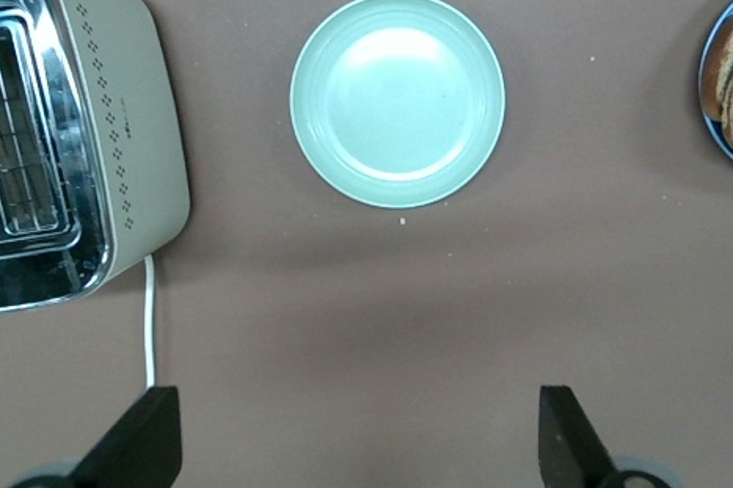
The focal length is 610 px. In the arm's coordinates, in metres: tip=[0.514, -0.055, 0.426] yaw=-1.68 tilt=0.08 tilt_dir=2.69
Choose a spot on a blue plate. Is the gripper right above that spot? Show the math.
Blue plate: pixel (397, 83)
Going straight down, the gripper lands at: (402, 160)
Offset right in the image ≈ -0.003 m
Offset up in the image ≈ 0.073 m
Image right, in the arm's axes = (cos(yaw), sin(yaw)) = (cos(-1.68), sin(-1.68)) = (-0.109, -0.994)
Image up, in the arm's axes = (-sin(yaw), cos(yaw)) = (0.994, -0.109)
Move = offset right × image right + offset up × image up = -0.003 × (-0.109, -0.994) + 0.073 × (0.994, -0.109) = (0.073, -0.005) m
New position = tip + move = (0.514, -0.055) + (0.073, -0.005) = (0.587, -0.060) m
Distance to move = √(0.073² + (-0.005)²) = 0.073 m
Lined up (within 0.02 m)? 0.073 ≥ 0.02, so no
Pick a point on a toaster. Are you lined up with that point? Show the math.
Toaster: pixel (41, 165)
Going straight down, the gripper lands at: (402, 160)
Offset right in the image ≈ -0.258 m
Offset up in the image ≈ 0.024 m
Image right, in the arm's axes = (cos(yaw), sin(yaw)) = (cos(-1.68), sin(-1.68)) = (-0.109, -0.994)
Image up, in the arm's axes = (-sin(yaw), cos(yaw)) = (0.994, -0.109)
Move = offset right × image right + offset up × image up = -0.258 × (-0.109, -0.994) + 0.024 × (0.994, -0.109) = (0.052, 0.254) m
New position = tip + move = (0.514, -0.055) + (0.052, 0.254) = (0.566, 0.199) m
Distance to move = √(0.052² + 0.254²) = 0.259 m
Lined up (within 0.02 m)? 0.259 ≥ 0.02, so no
